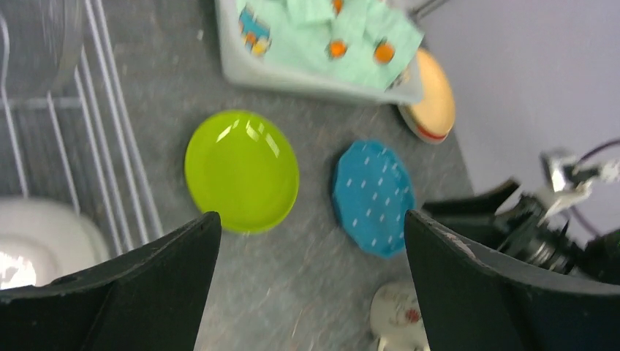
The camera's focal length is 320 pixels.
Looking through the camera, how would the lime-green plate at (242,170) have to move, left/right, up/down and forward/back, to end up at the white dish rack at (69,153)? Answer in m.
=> Left by 0.138 m, up by 0.013 m, back by 0.104 m
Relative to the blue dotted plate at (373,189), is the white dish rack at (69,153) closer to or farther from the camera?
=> Closer
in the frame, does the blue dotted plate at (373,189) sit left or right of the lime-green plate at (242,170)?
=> Right
